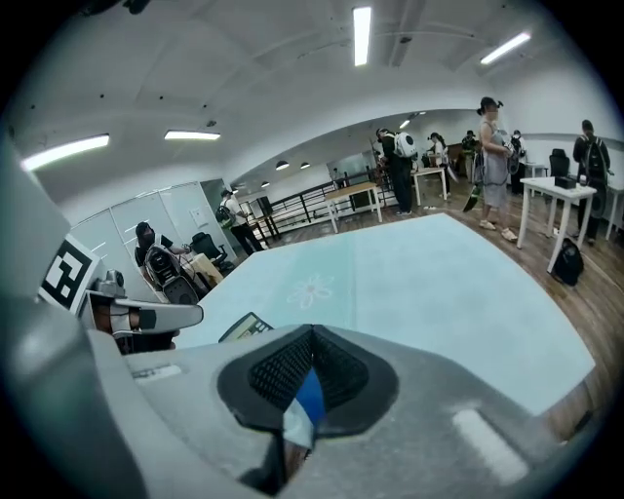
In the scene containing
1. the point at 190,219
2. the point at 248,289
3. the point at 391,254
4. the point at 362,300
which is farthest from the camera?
the point at 190,219

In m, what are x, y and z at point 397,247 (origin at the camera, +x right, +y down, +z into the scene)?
(0.296, -0.015, 0.480)

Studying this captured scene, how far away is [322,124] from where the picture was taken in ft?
8.80

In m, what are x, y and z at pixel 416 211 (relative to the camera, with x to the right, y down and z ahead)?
(2.032, -0.796, 2.503)

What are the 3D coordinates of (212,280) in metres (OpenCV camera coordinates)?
(-1.683, 0.479, 2.122)

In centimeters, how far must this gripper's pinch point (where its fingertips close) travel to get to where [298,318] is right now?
27.1

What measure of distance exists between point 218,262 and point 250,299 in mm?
2642

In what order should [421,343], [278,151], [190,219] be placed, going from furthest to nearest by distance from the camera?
[278,151] > [190,219] > [421,343]

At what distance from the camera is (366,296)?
33.9 cm

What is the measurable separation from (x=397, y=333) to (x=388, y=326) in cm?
2.4

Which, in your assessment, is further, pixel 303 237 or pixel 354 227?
pixel 303 237

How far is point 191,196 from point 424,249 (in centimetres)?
398.7

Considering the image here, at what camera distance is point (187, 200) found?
2527 mm

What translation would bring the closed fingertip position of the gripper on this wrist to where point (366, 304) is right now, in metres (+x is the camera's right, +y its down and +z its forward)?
(0.128, 0.071, 0.212)

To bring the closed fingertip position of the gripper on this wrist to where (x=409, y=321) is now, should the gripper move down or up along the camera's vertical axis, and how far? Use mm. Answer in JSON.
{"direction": "down", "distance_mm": 83}

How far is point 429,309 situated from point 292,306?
13.08 inches

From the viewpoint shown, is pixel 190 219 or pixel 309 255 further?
pixel 190 219

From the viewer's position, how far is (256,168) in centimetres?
357.9

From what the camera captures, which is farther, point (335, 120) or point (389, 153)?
point (335, 120)

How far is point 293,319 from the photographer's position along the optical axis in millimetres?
351

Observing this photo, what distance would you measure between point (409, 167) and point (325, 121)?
81.76 inches

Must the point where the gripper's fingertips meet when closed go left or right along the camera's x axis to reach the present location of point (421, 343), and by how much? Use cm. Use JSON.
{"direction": "right", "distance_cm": 19.1}

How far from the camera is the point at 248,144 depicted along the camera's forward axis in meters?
3.11

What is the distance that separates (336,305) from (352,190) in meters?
2.62

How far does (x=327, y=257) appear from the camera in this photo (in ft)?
1.93

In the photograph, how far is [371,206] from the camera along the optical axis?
10.778 ft

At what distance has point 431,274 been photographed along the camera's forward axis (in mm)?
312
